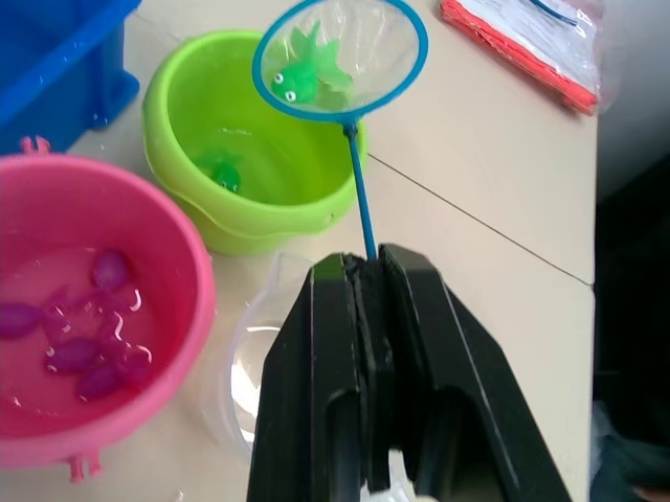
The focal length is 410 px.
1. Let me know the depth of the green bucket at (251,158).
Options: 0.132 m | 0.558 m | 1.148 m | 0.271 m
0.271 m
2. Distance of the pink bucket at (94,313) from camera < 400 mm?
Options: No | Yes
Yes
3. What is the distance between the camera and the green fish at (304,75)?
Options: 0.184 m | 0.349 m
0.184 m
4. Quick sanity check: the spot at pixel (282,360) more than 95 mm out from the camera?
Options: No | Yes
No
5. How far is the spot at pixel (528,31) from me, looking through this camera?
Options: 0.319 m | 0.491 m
0.491 m
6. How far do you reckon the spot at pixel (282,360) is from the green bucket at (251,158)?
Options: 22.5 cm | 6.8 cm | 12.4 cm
22.5 cm
